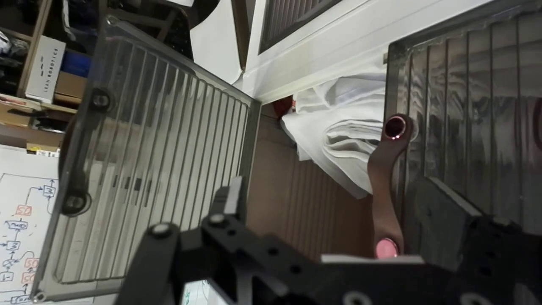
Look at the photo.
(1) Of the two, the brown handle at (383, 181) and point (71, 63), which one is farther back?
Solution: point (71, 63)
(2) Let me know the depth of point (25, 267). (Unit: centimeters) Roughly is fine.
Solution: ~192 centimeters
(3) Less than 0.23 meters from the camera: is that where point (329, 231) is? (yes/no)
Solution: no
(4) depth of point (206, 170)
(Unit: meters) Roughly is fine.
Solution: ~0.33 meters
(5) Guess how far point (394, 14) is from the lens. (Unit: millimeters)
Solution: ~212 millimeters
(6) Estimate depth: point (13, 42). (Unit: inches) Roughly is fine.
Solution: ~68 inches
